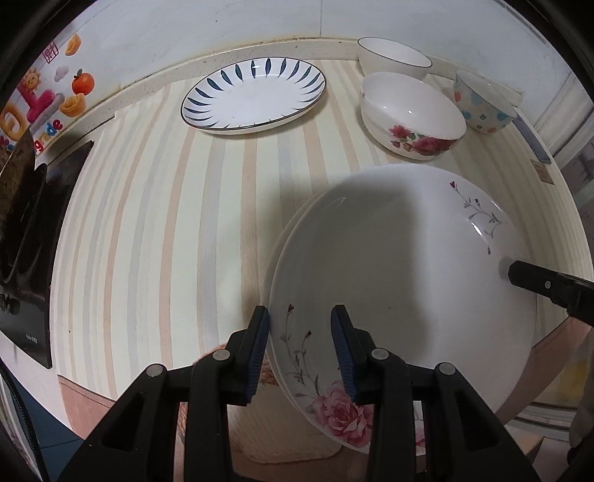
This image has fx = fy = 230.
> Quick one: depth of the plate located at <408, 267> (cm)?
~16.2 cm.
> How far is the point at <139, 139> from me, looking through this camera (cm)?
~27.7 cm.
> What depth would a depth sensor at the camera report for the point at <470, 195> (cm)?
~13.6 cm.
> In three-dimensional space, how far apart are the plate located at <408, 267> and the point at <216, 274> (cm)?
~16.6 cm.
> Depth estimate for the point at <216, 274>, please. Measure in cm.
~20.3 cm.
